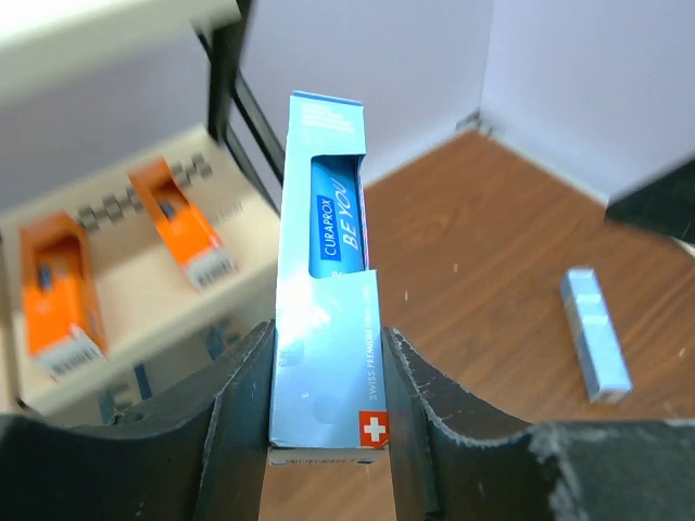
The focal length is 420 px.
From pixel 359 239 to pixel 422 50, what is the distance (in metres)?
0.62

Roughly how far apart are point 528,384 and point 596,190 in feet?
1.30

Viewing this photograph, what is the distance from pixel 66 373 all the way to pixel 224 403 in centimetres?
28.1

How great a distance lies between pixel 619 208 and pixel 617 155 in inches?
21.69

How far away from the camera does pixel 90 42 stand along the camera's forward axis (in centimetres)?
18.5

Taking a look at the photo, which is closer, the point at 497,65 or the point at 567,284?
the point at 567,284

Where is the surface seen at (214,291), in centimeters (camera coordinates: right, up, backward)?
(-11.0, -2.2, -33.2)

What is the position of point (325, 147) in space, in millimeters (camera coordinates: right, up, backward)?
(-13, 50, -182)

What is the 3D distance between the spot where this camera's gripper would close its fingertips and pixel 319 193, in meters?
0.06

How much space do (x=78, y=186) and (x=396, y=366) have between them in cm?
46.8

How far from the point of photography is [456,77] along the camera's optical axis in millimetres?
764

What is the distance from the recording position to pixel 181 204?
369 millimetres

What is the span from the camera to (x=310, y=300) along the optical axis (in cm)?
14.2

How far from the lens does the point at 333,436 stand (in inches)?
4.70

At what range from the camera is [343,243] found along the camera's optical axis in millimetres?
161

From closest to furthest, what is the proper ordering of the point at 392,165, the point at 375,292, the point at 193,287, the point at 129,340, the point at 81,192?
1. the point at 375,292
2. the point at 129,340
3. the point at 193,287
4. the point at 81,192
5. the point at 392,165

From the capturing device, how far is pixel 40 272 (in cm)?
32.6

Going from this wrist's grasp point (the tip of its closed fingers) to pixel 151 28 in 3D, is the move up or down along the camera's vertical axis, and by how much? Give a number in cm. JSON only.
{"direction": "up", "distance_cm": 13.4}

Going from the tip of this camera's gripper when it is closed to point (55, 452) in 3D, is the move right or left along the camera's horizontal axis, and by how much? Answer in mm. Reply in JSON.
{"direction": "left", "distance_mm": 19}

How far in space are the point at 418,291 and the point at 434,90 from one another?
15.20 inches

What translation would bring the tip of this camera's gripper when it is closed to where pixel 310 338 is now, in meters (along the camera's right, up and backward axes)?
(-0.006, 0.001, 0.013)

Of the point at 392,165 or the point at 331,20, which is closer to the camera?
the point at 331,20

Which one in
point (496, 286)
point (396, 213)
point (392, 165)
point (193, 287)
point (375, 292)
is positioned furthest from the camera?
point (392, 165)

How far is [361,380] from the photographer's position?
13.0cm

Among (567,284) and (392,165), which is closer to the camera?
(567,284)

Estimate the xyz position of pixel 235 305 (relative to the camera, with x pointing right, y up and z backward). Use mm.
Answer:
(-97, -34, -344)

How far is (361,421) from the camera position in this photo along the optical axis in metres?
0.12
